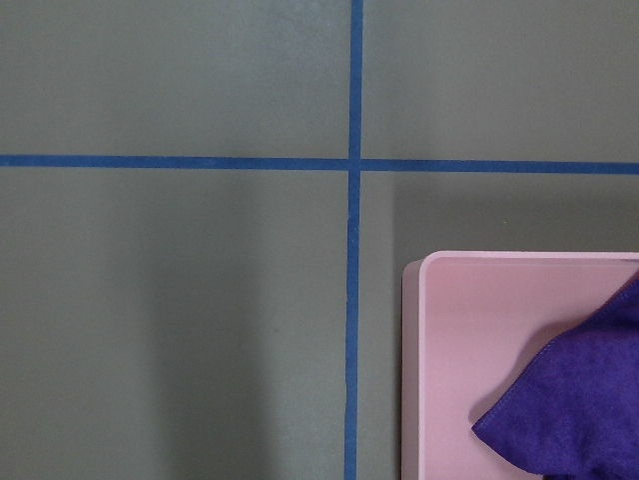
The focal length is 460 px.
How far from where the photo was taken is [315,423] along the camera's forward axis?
38.2 centimetres

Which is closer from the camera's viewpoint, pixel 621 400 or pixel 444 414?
pixel 621 400

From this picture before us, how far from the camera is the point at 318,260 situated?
1.264 ft

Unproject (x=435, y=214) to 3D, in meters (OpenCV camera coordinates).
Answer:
(0.096, -0.020, 0.387)

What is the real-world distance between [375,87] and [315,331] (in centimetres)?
21.0

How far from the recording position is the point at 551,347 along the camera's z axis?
0.36 metres

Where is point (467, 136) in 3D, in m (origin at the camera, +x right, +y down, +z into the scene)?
(0.124, -0.086, 0.388)

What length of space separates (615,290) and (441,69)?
0.771 ft

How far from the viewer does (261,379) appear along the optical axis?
38.3 cm

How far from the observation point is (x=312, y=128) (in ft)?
1.27

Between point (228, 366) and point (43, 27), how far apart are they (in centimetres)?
32.4

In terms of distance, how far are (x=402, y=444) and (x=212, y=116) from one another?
0.31 meters

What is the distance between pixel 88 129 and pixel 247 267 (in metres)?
0.18

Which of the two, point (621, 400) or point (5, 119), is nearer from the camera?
point (621, 400)

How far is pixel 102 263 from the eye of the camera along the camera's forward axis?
38.3 centimetres

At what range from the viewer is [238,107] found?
387 mm

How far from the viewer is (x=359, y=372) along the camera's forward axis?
38.4cm

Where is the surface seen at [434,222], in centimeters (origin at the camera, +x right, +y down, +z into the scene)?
(9.6, -1.3, 38.7)

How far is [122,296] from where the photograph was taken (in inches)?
15.07

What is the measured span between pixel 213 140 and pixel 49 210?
0.15 m

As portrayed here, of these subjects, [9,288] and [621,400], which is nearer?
[621,400]
